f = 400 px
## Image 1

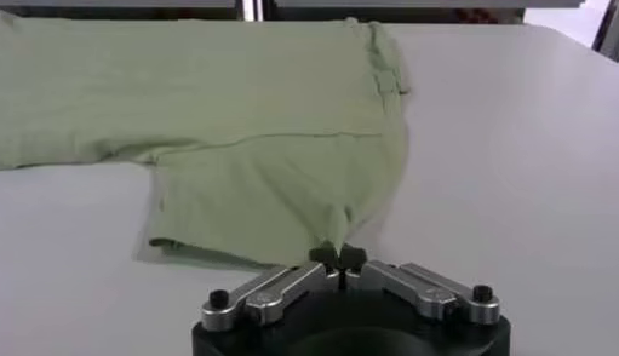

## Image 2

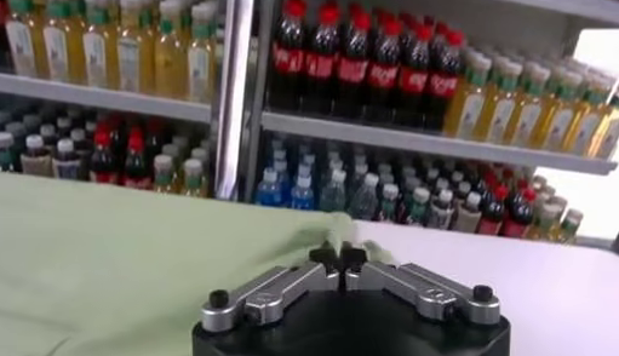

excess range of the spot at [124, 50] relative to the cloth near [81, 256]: 54.2 cm
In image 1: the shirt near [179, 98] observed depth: 39.1 cm
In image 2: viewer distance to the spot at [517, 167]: 113.9 cm
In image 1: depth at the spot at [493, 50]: 52.0 cm
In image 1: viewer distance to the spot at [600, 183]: 29.1 cm
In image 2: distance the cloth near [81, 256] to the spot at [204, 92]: 62.7 cm
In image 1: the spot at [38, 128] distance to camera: 33.9 cm
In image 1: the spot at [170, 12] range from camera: 121.8 cm
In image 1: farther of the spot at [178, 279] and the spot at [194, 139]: The spot at [194, 139]
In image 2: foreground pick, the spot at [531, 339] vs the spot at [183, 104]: The spot at [531, 339]
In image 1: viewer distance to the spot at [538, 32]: 58.4 cm
